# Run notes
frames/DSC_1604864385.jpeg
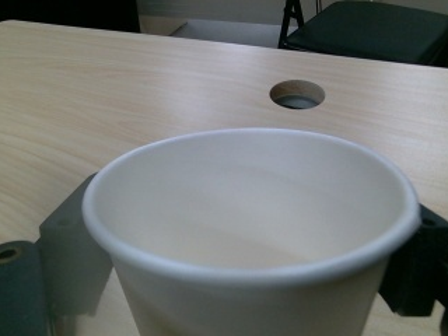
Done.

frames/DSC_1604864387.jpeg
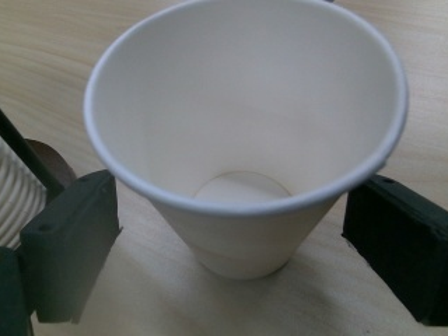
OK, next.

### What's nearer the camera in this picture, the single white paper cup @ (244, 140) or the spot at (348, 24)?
The spot at (348, 24)

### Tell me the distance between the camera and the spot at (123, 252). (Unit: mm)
144 mm

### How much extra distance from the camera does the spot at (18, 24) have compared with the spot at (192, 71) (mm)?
172 mm

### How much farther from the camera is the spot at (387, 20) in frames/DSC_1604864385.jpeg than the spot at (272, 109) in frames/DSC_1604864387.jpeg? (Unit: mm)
833 mm

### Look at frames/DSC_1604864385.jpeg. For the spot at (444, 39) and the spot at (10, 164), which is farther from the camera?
The spot at (444, 39)

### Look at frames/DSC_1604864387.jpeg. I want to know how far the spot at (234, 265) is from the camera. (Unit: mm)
104 mm

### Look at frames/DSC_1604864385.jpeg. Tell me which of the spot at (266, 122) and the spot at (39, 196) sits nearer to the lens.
The spot at (39, 196)

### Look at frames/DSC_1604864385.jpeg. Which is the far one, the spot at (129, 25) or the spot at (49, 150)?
The spot at (129, 25)

